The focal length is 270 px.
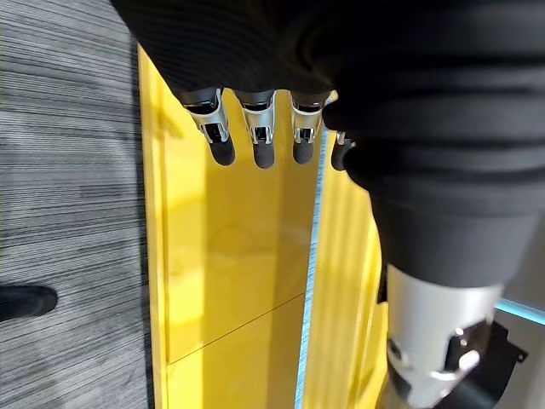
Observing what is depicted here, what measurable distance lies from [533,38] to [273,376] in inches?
33.68

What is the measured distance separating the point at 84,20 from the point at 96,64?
0.243 ft

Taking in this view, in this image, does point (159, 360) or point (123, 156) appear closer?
point (159, 360)

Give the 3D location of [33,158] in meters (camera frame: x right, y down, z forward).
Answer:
(-0.440, -0.109, 0.479)

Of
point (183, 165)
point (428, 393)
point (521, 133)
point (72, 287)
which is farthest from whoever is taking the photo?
point (72, 287)

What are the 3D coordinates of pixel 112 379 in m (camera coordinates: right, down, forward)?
(-0.392, 0.379, 0.633)

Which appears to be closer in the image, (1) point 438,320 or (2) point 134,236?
(1) point 438,320

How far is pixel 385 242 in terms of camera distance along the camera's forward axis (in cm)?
6.6

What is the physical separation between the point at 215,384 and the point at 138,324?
0.239 meters

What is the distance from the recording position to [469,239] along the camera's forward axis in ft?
0.172

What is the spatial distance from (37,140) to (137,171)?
17.0 cm

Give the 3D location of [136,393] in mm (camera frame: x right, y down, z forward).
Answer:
(-360, 440, 679)

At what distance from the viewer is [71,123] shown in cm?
50.4

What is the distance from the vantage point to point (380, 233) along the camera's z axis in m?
0.067

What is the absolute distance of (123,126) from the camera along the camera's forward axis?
562mm

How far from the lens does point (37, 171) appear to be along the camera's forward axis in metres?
0.484

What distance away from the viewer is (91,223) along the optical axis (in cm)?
55.5

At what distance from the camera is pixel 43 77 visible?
46.5cm

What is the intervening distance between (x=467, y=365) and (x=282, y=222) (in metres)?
0.594

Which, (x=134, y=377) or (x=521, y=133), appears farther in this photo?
(x=134, y=377)

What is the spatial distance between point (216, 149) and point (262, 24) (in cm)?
10.7

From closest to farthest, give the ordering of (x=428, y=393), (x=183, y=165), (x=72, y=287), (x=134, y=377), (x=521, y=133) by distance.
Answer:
(x=521, y=133) < (x=428, y=393) < (x=183, y=165) < (x=72, y=287) < (x=134, y=377)

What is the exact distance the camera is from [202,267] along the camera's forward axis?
51.1cm
